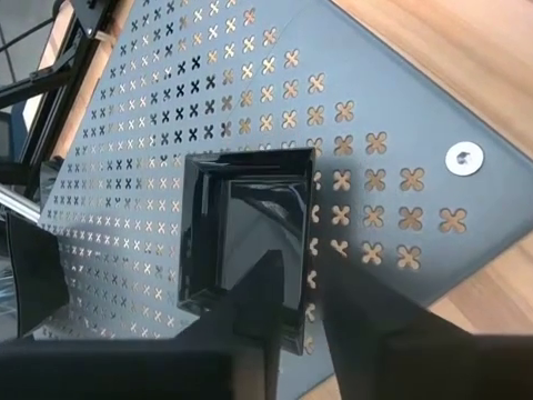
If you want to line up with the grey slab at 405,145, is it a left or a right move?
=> right
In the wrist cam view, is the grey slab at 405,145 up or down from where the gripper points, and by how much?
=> 3.5 centimetres up
